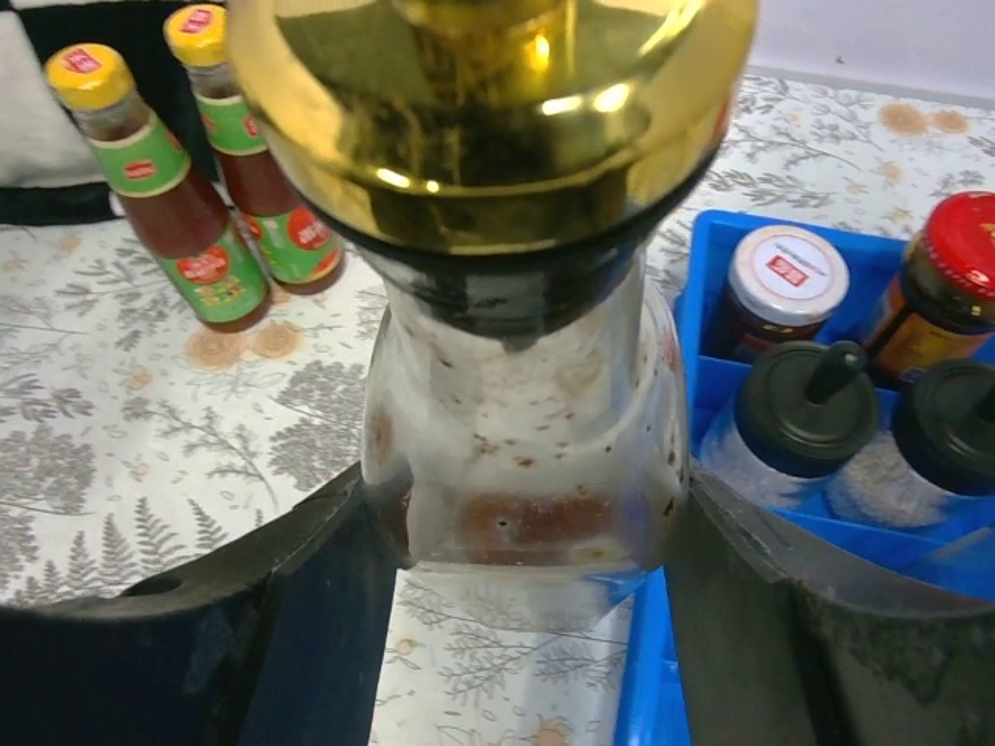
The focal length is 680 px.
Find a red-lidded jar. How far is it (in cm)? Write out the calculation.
Position in the image: (981, 268)
Edge pixels: (908, 244), (994, 331)
Span in pixels = √((994 − 908)² + (331 − 244)²) = 122 px
Physical span ≈ 6.0 cm
Distance from the camera = focal length × physical span / span in pixels = 680 × 6.0 / 122 = 33.4 cm
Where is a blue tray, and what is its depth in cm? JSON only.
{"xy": [652, 672], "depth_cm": 28.0}
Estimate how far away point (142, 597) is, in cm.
7.2
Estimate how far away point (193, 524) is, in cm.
39.3
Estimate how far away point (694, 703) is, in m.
0.111
